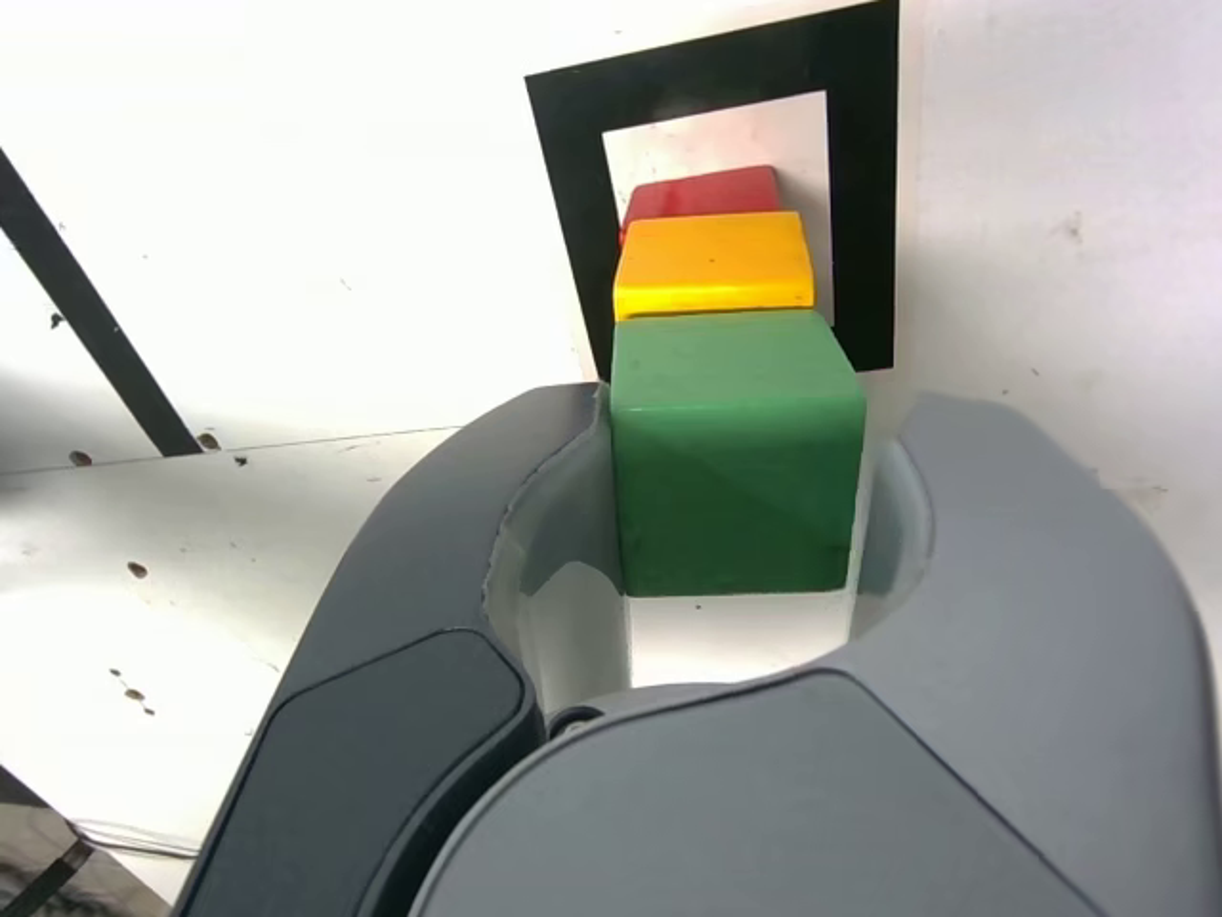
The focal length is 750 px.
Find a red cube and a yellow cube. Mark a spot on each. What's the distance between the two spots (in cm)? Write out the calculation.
Red cube: pixel (705, 191), depth ≈ 20.3 cm
Yellow cube: pixel (711, 264), depth ≈ 15.1 cm
Gap in the image plane ≈ 3.4 cm
Depth gap = 20.3 - 15.1 = 5.2 cm
Total distance = sqrt(gap in the image plane^2 + depth gap^2) = sqrt(3.4^2 + 5.2^2) = 6.2 cm
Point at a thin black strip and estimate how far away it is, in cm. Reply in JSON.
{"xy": [77, 308], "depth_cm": 26.8}
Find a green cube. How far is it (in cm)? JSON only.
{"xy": [736, 449], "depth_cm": 11.3}
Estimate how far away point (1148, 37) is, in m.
0.182
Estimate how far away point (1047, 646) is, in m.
0.063
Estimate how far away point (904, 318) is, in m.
0.233
